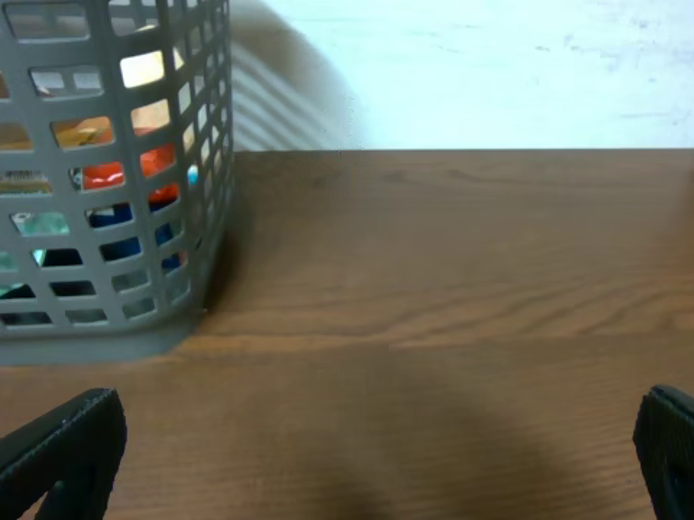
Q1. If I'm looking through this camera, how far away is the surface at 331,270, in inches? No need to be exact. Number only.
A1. 16

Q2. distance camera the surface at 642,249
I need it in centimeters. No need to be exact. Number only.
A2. 43

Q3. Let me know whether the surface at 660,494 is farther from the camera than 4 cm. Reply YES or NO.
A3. YES.

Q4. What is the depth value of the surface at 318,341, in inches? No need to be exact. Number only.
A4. 13

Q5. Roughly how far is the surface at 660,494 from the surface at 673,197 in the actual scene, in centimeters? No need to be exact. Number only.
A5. 55

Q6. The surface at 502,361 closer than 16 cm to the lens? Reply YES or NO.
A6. NO.

